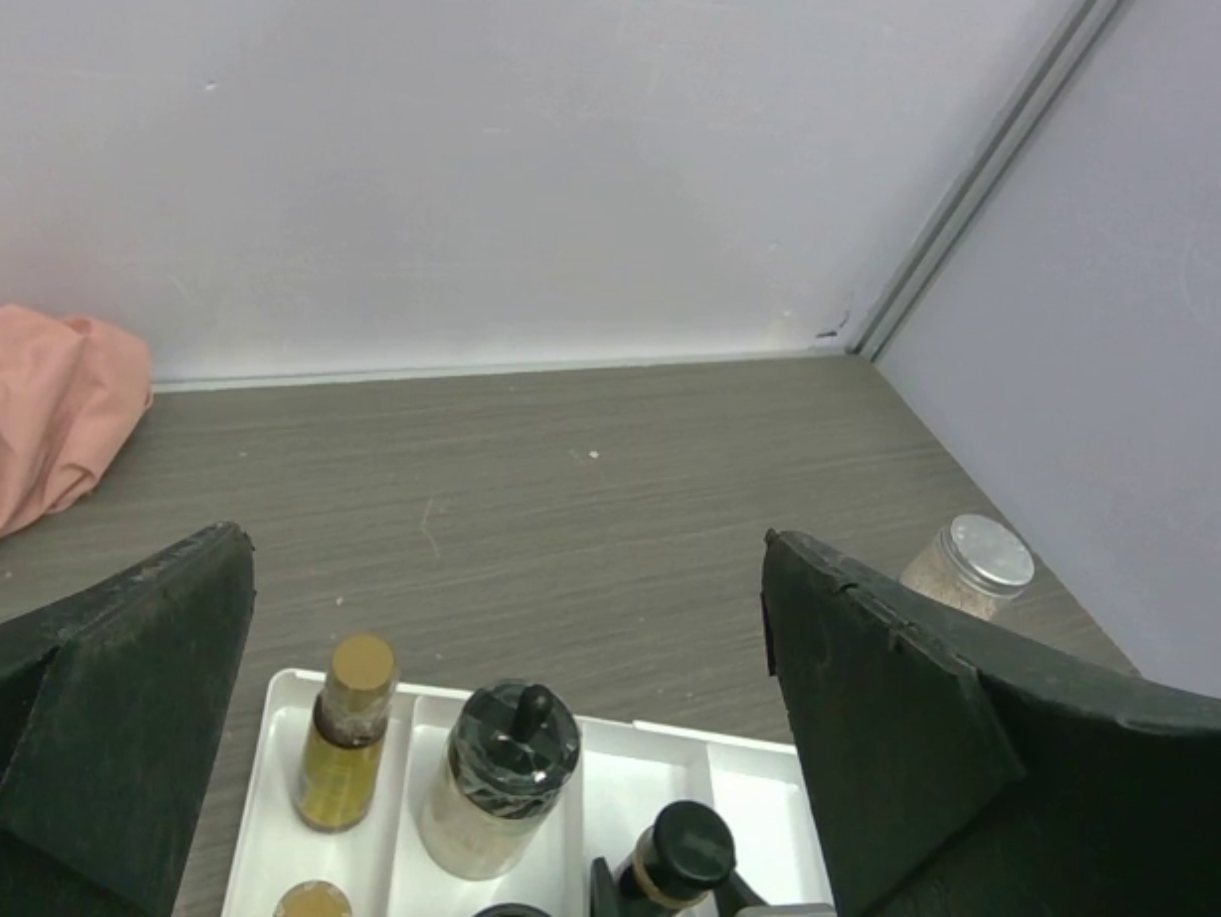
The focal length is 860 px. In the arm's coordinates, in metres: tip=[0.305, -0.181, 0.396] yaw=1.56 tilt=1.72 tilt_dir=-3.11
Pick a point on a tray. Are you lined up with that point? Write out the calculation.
Tray: at (653, 766)
Where the gripper would land if it went straight down: below the picture
Offset right in the picture ≈ 0.185 m
Offset up in the picture ≈ 0.172 m
Picture right, in the arm's axes = (cos(yaw), sin(yaw)) = (cos(1.56), sin(1.56)) = (0.011, 1.000)
Picture up, in the arm's axes = (-sin(yaw), cos(yaw)) = (-1.000, 0.011)
Move = offset right × picture right + offset up × picture up = 0.185 × (0.011, 1.000) + 0.172 × (-1.000, 0.011) = (-0.170, 0.187) m
New position = tip + move = (0.305, -0.181) + (-0.170, 0.187) = (0.135, 0.006) m
Length of the move = √((-0.170)² + 0.187²) = 0.253 m
Lined up (within 0.02 m)? 0.253 ≥ 0.02, so no
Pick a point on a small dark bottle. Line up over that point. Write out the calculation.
Small dark bottle: at (681, 862)
Where the gripper would land if it went straight down: below the picture
Offset right in the picture ≈ 0.149 m
Offset up in the picture ≈ 0.069 m
Picture right, in the arm's axes = (cos(yaw), sin(yaw)) = (cos(1.56), sin(1.56)) = (0.011, 1.000)
Picture up, in the arm's axes = (-sin(yaw), cos(yaw)) = (-1.000, 0.011)
Move = offset right × picture right + offset up × picture up = 0.149 × (0.011, 1.000) + 0.069 × (-1.000, 0.011) = (-0.067, 0.150) m
New position = tip + move = (0.305, -0.181) + (-0.067, 0.150) = (0.238, -0.031) m
Length of the move = √((-0.067)² + 0.150²) = 0.164 m
Lined up already (within 0.02 m)? 0.164 ≥ 0.02, so no
